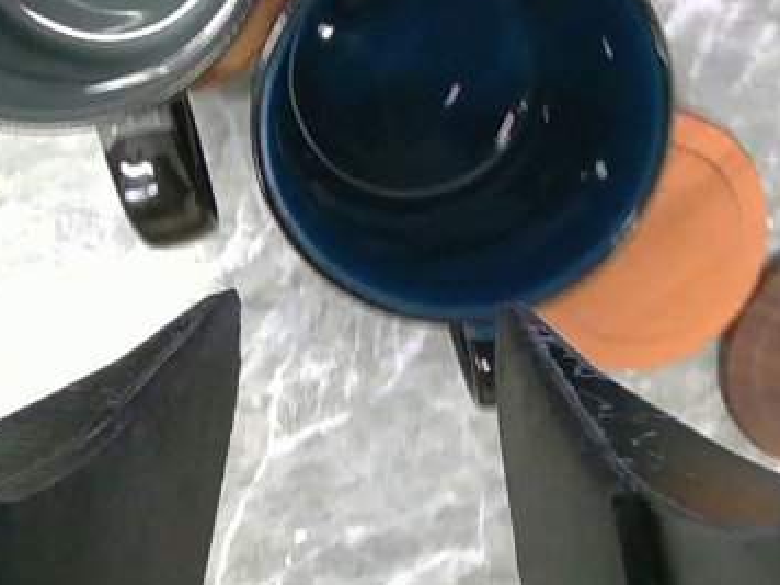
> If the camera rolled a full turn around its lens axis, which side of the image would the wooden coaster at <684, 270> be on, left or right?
right
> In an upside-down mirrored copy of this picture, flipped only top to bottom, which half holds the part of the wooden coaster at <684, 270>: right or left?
right
